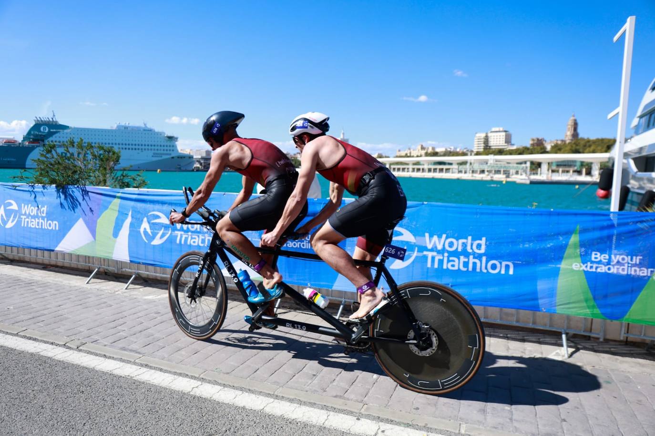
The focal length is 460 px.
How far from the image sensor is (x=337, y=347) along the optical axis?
4.57 m

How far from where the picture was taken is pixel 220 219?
4.20 meters

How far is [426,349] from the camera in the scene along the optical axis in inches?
137

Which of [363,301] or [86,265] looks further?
[86,265]

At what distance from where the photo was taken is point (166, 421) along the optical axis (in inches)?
121

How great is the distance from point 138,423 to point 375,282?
191 centimetres

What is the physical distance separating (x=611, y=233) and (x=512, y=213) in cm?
91

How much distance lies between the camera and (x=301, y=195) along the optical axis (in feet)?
11.6

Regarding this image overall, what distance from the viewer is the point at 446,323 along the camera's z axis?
3.43 metres

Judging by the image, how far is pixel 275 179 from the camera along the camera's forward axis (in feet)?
13.0

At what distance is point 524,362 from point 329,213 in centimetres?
227

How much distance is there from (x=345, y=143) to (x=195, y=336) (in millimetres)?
2537

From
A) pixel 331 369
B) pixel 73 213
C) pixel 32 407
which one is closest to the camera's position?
pixel 32 407

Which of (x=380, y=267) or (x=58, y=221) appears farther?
(x=58, y=221)

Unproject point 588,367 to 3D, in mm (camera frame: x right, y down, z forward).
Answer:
(2347, 1346, 4156)

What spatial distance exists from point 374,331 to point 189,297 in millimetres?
2088

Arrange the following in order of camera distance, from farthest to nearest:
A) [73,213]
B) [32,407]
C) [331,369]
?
[73,213]
[331,369]
[32,407]

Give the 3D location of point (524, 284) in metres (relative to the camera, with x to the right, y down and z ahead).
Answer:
(2.03, 0.68, 4.76)

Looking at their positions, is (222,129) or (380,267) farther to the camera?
(222,129)

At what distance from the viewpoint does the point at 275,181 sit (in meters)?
3.97

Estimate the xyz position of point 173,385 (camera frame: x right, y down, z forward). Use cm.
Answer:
(-121, 131, 362)

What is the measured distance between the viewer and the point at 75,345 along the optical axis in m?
4.41

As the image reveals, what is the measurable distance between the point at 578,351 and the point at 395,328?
7.41ft
